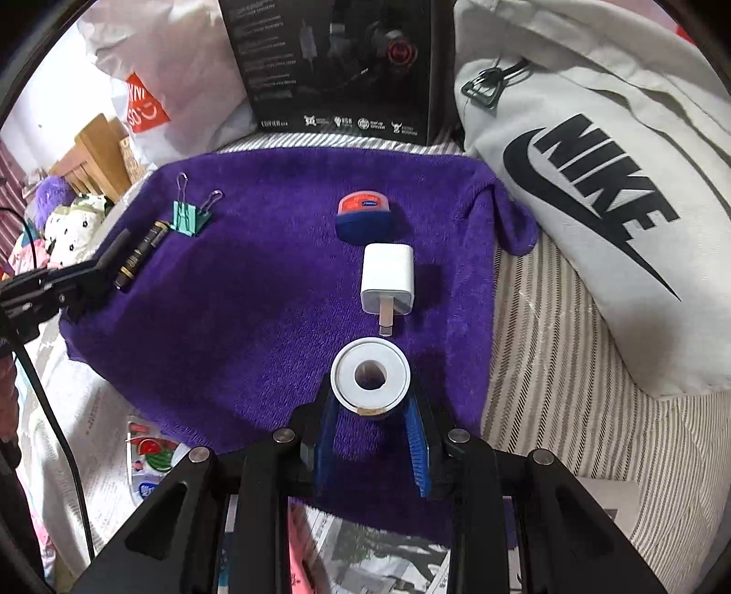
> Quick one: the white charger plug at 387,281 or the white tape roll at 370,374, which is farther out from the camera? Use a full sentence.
Depth comparison of the white tape roll at 370,374 and the white charger plug at 387,281: the farther is the white charger plug.
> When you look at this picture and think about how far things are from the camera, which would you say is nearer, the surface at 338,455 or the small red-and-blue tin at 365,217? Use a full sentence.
Between the surface at 338,455 and the small red-and-blue tin at 365,217, the one that comes first in depth is the surface at 338,455.
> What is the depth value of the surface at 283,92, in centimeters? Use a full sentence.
The surface at 283,92 sits 22.1 centimeters from the camera.
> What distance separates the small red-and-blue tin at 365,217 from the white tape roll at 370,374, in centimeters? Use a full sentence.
The vector from the small red-and-blue tin at 365,217 to the white tape roll at 370,374 has a length of 9.9 centimeters.
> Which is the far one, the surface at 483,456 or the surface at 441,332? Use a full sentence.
Of the surface at 483,456 and the surface at 441,332, the one with the larger depth is the surface at 441,332.
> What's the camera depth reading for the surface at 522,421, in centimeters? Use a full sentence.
The distance between the lens and the surface at 522,421 is 12.6 centimeters.
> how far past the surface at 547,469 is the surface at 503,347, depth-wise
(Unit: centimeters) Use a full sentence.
How much farther the surface at 503,347 is than the surface at 547,469 from the camera: 9.0 centimeters.
